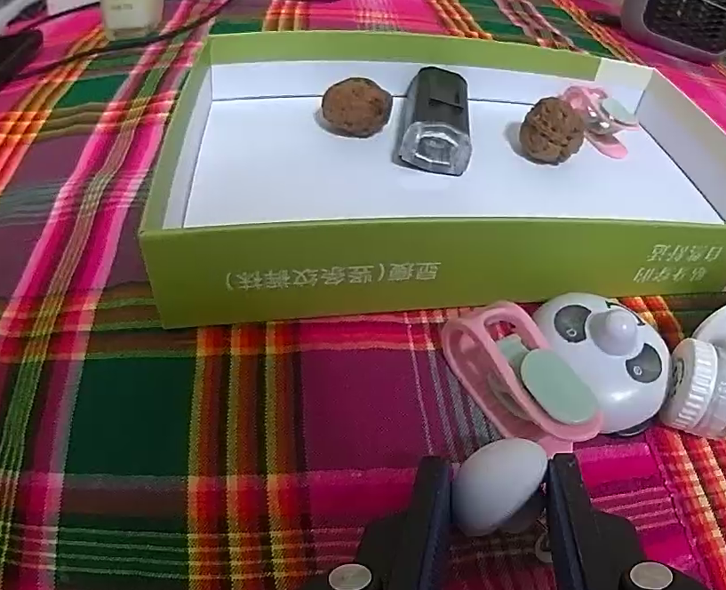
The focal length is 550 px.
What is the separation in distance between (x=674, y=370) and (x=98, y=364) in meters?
0.168

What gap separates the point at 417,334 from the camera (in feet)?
0.530

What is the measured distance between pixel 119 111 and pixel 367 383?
7.92 inches

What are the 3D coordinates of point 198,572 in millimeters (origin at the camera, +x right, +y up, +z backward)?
(-41, -62, -111)

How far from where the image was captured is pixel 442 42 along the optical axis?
0.807 ft

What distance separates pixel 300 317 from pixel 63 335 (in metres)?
0.078

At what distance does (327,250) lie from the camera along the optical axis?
0.143m

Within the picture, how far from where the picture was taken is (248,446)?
13.5 cm

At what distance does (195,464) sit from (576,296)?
11.5 cm

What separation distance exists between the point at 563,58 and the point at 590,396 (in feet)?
0.672

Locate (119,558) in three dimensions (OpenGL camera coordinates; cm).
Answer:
(-6.2, -6.0, -11.2)

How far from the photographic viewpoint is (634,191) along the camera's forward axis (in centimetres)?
22.8

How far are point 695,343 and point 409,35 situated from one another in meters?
0.192

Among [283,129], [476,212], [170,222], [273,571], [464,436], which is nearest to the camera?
[273,571]

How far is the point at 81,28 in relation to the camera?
34.8 cm

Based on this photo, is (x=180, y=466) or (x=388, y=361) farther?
(x=388, y=361)

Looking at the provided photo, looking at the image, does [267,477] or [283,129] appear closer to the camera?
[267,477]

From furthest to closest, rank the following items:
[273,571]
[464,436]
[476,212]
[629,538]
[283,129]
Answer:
[283,129], [476,212], [464,436], [273,571], [629,538]

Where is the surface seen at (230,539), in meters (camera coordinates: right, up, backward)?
(-0.034, -0.056, -0.117)

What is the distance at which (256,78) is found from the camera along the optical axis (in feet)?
0.812

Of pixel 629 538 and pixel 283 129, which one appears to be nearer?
pixel 629 538

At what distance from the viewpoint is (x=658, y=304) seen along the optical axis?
0.176 m

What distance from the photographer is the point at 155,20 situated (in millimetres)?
331
